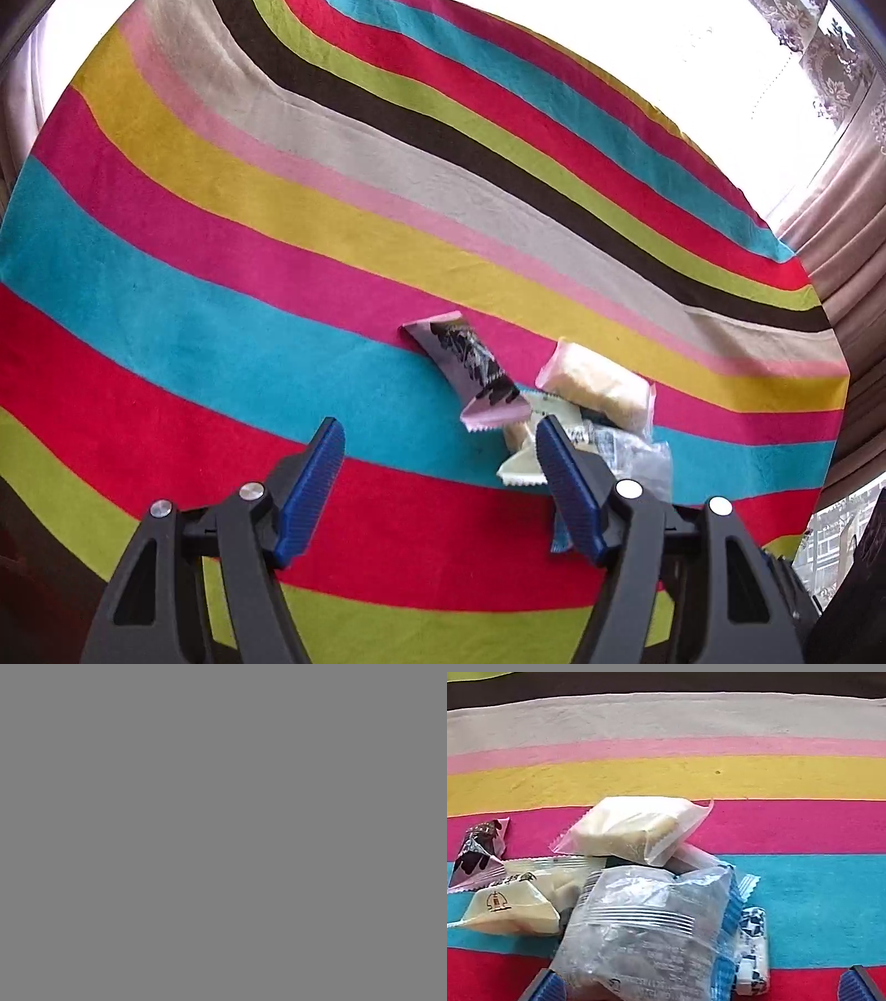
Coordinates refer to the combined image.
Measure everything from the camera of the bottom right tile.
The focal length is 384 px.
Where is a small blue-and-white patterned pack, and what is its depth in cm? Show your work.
Location: (755, 948)
Edges: (751, 995), (756, 907)
Apparent span = √((756 - 751)² + (995 - 907)²) = 88 px
Physical span ≈ 3.8 cm
Distance from the camera = focal length × physical span / apparent span = 384 × 3.8 / 88 = 16.6 cm
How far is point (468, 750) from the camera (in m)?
0.286
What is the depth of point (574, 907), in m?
0.163
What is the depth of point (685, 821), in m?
0.186
